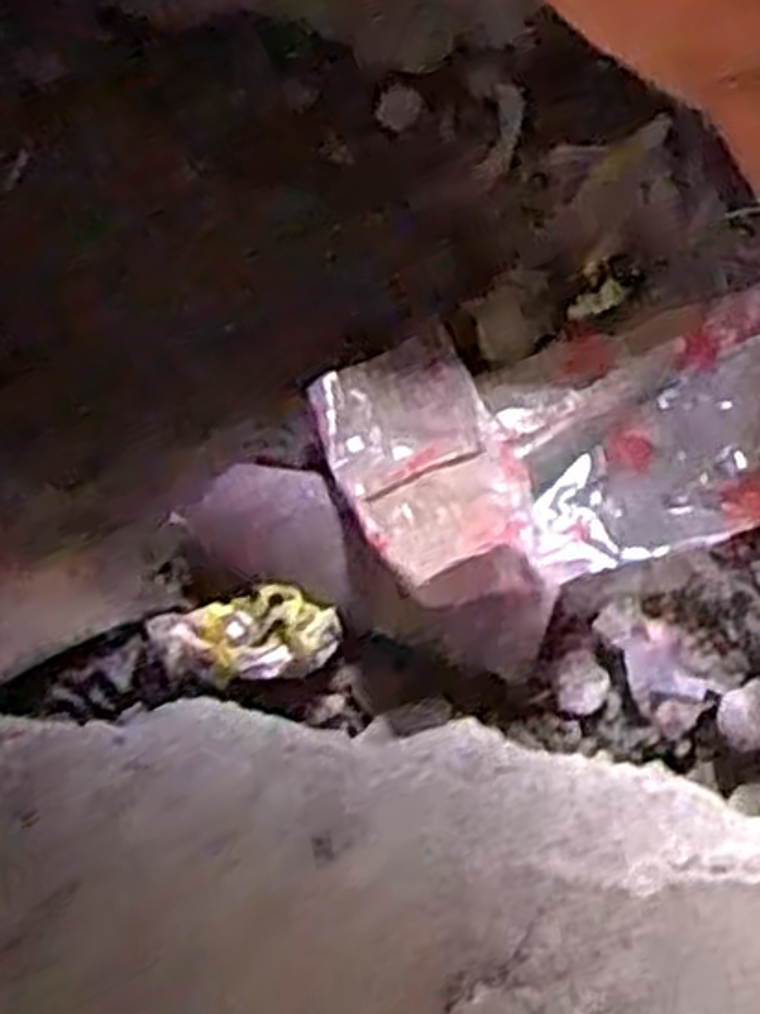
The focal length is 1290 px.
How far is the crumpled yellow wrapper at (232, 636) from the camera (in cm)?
55.5
